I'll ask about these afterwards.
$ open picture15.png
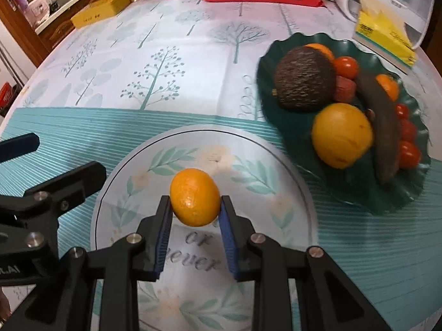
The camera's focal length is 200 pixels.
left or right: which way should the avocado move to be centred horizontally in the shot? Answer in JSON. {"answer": "left"}
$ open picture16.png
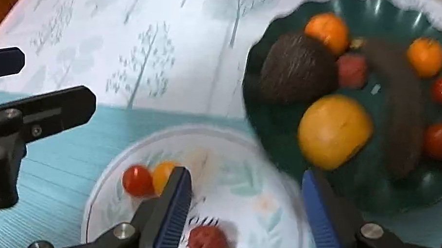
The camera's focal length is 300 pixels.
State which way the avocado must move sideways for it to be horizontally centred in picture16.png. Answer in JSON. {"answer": "left"}
